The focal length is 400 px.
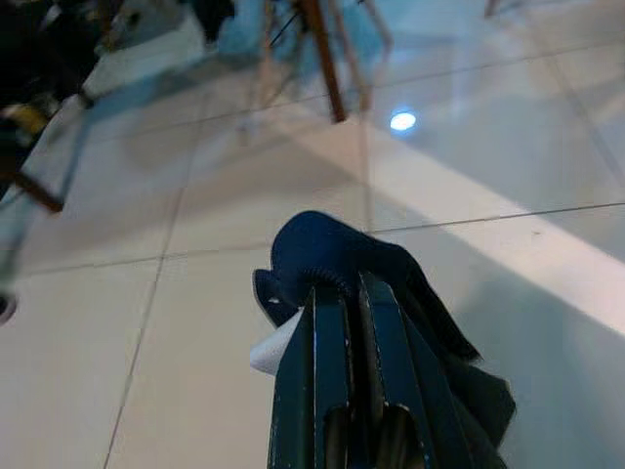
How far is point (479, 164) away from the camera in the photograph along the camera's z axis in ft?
3.21

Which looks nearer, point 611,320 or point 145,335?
point 611,320

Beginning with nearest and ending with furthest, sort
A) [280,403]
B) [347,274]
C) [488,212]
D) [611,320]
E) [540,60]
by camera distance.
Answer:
1. [280,403]
2. [347,274]
3. [611,320]
4. [488,212]
5. [540,60]

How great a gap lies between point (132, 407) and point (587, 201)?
42.74 inches

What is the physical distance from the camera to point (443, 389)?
0.07 metres

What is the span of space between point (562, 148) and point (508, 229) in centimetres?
26.4

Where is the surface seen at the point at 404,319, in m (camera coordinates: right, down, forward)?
(0.019, 0.018, 0.081)

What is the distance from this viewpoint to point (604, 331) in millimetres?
728

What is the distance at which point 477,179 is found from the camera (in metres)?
0.96

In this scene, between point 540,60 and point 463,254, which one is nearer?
point 463,254

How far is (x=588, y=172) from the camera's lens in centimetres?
89.4

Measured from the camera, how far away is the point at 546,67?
1.11m

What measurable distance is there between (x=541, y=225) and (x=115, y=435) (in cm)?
101.5

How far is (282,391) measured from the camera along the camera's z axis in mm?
70

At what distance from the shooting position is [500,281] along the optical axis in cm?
81.7

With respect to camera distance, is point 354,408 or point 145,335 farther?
point 145,335

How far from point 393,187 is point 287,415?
98.0 cm

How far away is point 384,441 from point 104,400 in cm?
101.7

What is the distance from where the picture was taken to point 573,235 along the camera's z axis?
32.70 inches

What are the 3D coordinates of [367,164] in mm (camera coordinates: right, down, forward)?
(151, -175, 1081)

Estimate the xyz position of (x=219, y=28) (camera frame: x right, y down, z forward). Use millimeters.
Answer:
(-217, -468, 929)

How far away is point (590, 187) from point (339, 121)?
26.55 inches

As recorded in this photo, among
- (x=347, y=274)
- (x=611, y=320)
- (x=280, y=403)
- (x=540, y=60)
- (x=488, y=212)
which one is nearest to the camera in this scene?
(x=280, y=403)
